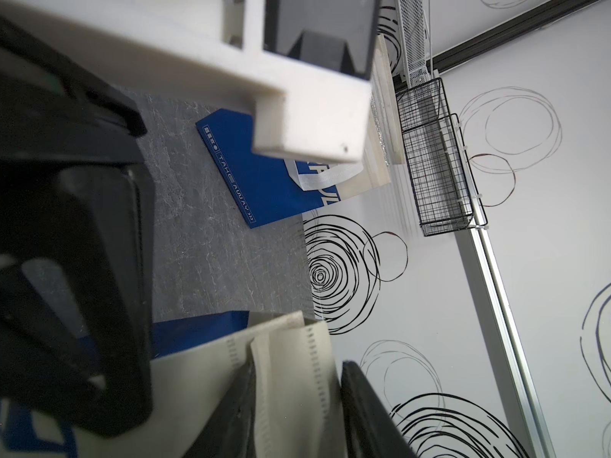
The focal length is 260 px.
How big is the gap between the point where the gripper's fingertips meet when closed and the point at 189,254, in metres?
0.315

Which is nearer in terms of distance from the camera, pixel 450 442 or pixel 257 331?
pixel 257 331

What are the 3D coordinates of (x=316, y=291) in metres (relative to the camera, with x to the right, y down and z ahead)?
(0.031, 0.168, 0.741)

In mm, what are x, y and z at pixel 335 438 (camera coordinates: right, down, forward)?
(10, 69, 91)

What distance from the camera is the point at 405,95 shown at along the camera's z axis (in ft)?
2.193

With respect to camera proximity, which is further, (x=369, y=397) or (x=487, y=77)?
(x=487, y=77)

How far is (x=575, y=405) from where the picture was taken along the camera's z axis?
0.489 metres

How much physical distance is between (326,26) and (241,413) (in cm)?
9.7

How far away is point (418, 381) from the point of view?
0.611 m

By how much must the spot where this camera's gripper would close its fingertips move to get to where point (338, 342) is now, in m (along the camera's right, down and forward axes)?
(0.091, 0.237, 0.605)

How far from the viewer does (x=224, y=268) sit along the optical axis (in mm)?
420

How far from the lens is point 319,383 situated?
9.1cm

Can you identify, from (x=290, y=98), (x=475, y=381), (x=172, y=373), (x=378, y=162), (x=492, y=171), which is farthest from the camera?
(x=492, y=171)

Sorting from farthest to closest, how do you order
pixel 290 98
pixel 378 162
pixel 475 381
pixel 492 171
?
pixel 492 171 > pixel 475 381 > pixel 378 162 > pixel 290 98

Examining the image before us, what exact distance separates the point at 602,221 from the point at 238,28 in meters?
0.745

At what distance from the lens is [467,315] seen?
1.926 ft

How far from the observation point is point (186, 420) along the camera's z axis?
0.087 meters

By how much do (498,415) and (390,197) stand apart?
500 mm

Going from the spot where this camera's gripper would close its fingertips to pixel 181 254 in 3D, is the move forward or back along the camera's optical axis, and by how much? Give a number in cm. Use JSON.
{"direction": "forward", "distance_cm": 25.6}

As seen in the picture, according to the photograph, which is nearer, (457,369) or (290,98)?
(290,98)

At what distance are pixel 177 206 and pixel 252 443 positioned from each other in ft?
1.107

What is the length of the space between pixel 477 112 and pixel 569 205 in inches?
10.72

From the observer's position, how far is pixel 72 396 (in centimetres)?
7.6

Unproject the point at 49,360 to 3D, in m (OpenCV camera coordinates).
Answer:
(-0.077, 0.037, 0.076)

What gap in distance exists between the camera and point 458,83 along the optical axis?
0.665 metres

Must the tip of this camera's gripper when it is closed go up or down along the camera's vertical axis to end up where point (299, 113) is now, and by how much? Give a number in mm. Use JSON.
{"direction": "up", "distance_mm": 78}

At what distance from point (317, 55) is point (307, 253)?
0.713 metres
